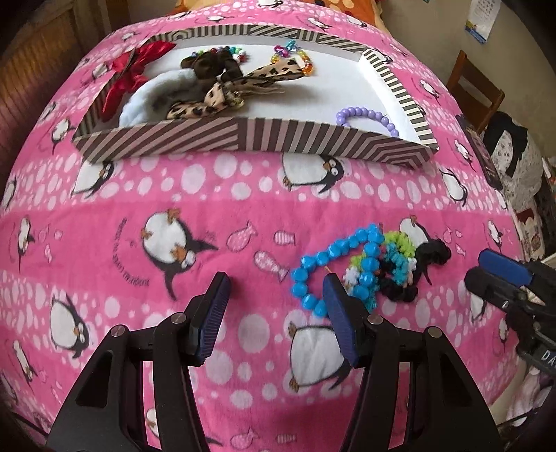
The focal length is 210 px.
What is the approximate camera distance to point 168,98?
0.432 feet

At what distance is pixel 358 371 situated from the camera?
11.2cm

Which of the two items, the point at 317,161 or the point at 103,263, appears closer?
the point at 103,263

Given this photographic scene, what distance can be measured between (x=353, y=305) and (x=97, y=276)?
0.162 m

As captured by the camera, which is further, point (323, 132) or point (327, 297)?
point (323, 132)

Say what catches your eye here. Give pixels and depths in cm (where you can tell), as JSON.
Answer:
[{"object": "blue bead bracelet", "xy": [333, 264]}, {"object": "black scrunchie", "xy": [430, 257], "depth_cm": 13.1}, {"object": "white fluffy band", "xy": [146, 100]}, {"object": "leopard-print bow", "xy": [222, 94], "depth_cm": 11.5}, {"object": "red bow", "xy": [133, 67]}, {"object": "dark brown scrunchie", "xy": [204, 65], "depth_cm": 13.5}]

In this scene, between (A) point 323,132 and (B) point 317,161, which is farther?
(B) point 317,161

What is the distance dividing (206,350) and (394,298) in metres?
0.123

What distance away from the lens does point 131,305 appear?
10.8 cm

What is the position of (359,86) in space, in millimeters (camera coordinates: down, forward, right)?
(-183, 219, 109)

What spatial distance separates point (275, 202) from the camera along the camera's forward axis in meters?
0.146

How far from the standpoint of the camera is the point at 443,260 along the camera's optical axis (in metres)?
0.128

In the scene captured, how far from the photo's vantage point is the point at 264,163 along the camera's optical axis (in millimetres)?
156

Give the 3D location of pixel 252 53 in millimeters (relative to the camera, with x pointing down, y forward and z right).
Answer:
(-234, 216, -30)

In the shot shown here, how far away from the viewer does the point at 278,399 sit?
0.101 metres

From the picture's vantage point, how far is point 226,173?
0.149 m

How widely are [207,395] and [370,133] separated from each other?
0.686ft

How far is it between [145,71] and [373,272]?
1.095 feet
